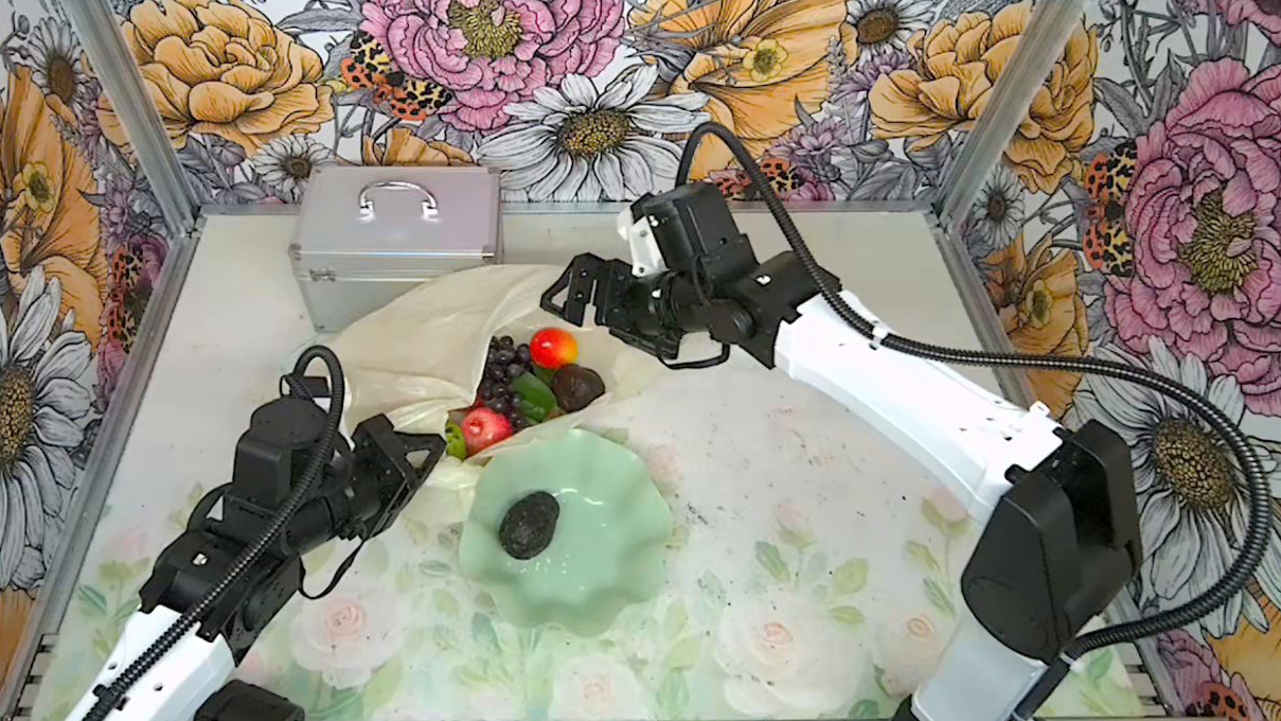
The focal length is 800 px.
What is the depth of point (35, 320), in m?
0.917
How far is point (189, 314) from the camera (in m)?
1.113
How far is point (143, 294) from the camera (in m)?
1.183
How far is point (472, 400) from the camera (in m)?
0.769
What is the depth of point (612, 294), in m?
0.740
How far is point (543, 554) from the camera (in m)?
0.881
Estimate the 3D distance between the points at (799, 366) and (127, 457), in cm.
80.0
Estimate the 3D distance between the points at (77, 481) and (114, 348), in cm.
18.4
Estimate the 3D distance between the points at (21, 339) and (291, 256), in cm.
30.2
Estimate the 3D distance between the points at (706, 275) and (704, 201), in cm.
5.9
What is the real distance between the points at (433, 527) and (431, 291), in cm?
27.0
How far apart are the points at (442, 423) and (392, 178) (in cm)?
36.7
